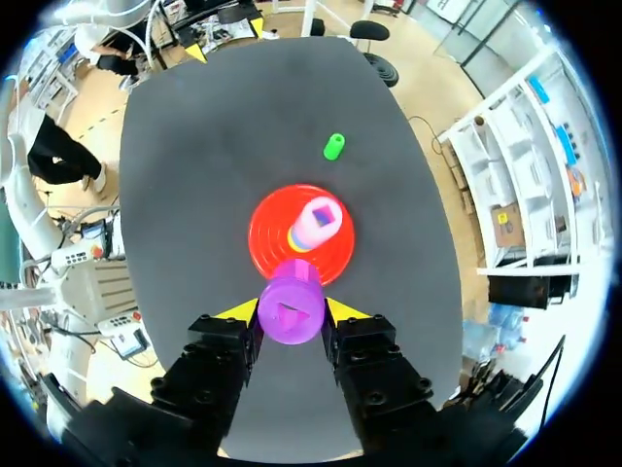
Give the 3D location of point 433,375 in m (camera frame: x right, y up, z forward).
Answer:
(0.331, -0.364, 0.323)

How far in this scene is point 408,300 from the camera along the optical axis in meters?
0.341

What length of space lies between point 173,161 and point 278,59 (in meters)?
0.353

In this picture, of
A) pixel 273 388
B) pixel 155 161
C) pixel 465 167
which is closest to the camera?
pixel 273 388

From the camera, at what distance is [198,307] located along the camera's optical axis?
1.013ft

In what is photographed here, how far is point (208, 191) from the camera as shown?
1.100 ft

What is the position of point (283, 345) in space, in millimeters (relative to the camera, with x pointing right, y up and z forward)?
(-28, -204, 311)

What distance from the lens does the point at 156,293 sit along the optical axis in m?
0.303

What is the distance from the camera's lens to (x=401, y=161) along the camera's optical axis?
0.374 metres

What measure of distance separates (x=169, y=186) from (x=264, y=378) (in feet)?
1.321

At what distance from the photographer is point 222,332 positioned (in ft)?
0.246

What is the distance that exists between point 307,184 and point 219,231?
17.1cm

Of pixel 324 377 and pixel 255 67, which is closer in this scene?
pixel 324 377

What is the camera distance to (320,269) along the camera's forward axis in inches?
12.21

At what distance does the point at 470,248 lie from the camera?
3.843 feet

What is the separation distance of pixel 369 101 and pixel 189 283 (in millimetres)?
529

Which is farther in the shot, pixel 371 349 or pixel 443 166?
pixel 443 166

